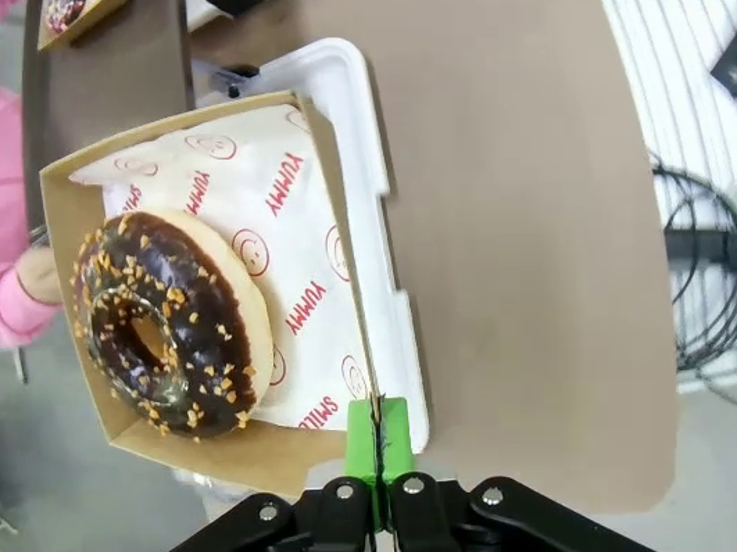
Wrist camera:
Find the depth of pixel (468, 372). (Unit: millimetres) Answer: 496 mm
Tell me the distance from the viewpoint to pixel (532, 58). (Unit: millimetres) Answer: 438 mm
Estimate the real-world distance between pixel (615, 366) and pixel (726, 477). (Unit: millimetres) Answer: 1023 mm
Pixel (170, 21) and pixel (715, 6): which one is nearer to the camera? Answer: Pixel (170, 21)
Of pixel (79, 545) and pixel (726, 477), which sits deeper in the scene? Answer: Pixel (79, 545)
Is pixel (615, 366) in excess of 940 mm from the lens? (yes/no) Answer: No
